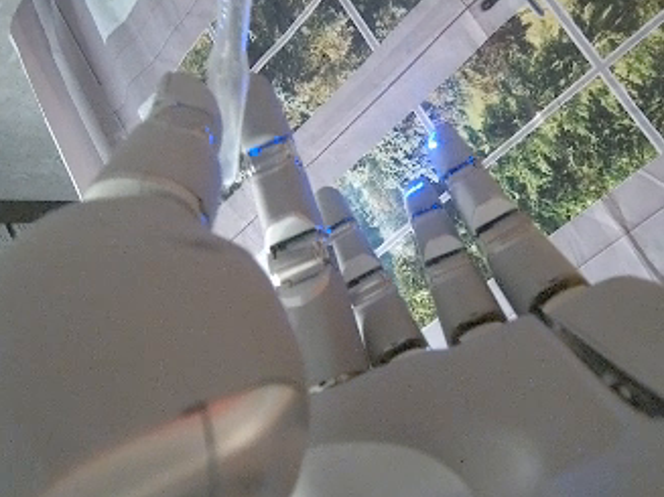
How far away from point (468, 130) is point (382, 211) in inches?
5.91

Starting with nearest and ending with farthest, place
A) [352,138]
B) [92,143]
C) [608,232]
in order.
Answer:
[608,232]
[352,138]
[92,143]

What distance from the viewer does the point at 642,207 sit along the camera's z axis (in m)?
0.474

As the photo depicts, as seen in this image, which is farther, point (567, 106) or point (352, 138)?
point (352, 138)

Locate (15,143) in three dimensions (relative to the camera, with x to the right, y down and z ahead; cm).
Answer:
(-83.9, -26.3, 135.6)

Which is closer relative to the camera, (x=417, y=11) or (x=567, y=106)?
(x=567, y=106)

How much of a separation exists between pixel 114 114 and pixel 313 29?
1.339 ft

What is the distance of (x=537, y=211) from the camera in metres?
0.526

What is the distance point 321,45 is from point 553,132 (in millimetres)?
346

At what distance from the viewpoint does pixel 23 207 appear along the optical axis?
1.557 meters

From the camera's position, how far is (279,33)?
698mm

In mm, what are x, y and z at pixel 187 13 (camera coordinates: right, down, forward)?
(-229, -354, 780)

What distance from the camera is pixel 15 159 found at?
1403mm

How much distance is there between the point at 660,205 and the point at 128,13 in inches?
34.55

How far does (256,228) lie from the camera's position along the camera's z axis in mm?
722

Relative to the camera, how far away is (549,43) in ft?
1.689

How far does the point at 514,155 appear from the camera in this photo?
0.538 metres

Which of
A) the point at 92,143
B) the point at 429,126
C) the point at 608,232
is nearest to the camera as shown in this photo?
the point at 608,232

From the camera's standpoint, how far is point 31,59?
957 mm

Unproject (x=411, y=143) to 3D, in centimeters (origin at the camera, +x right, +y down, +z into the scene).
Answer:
(10.9, -13.1, 60.1)

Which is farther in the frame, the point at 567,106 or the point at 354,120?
the point at 354,120

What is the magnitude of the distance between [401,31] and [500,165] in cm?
21.7

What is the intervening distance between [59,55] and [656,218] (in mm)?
1013
